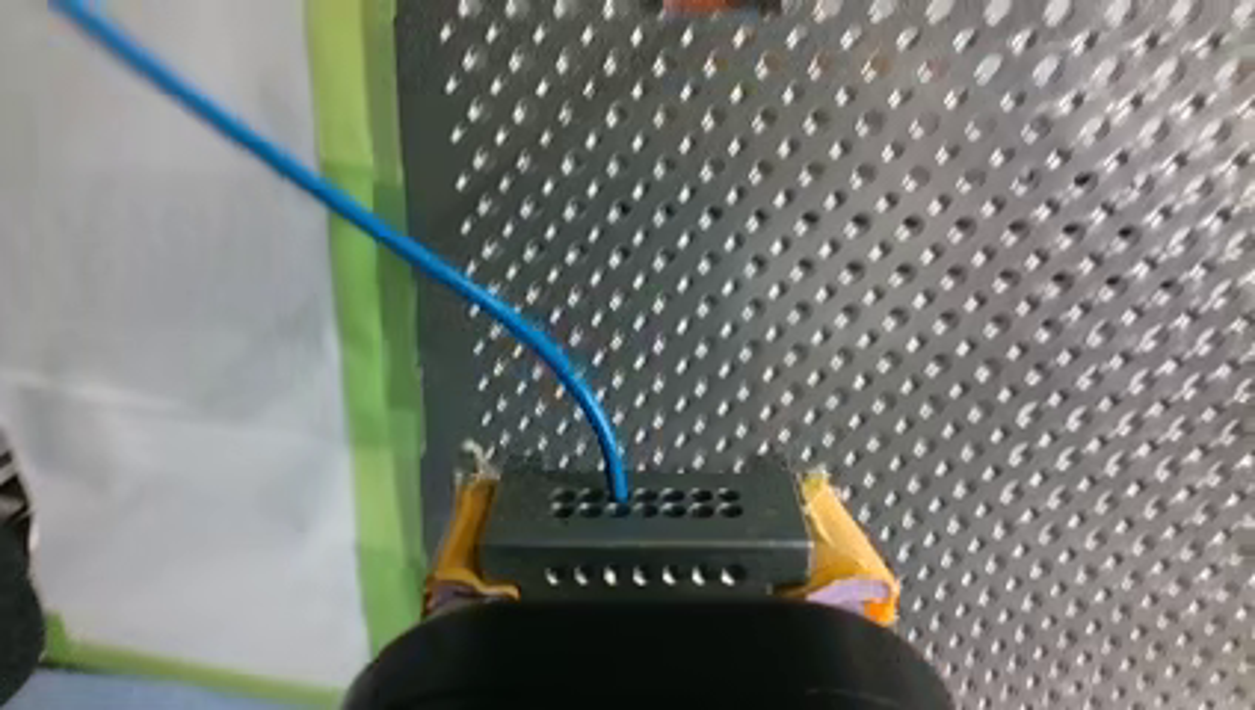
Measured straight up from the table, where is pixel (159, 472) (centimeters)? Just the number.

0.0

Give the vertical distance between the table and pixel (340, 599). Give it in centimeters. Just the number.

0.0

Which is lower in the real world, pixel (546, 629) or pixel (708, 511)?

pixel (708, 511)

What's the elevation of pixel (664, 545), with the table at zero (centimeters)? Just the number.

26.4

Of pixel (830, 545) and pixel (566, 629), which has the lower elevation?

pixel (830, 545)

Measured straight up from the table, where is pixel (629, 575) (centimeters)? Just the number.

26.5

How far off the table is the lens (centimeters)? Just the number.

34.9

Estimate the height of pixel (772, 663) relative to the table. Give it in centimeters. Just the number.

29.1

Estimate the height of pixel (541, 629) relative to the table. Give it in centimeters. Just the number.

29.2

